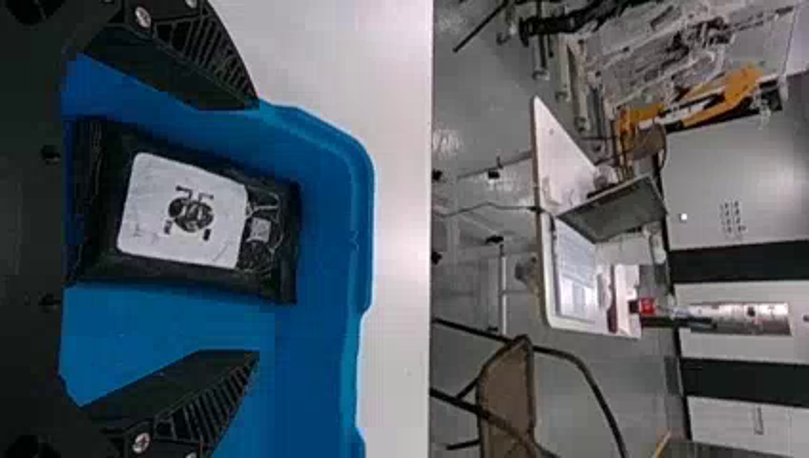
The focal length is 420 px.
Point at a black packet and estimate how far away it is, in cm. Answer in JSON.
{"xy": [189, 224], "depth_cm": 23.6}
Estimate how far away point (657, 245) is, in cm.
127.5
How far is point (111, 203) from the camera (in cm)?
20.9
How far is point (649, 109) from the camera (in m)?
5.48
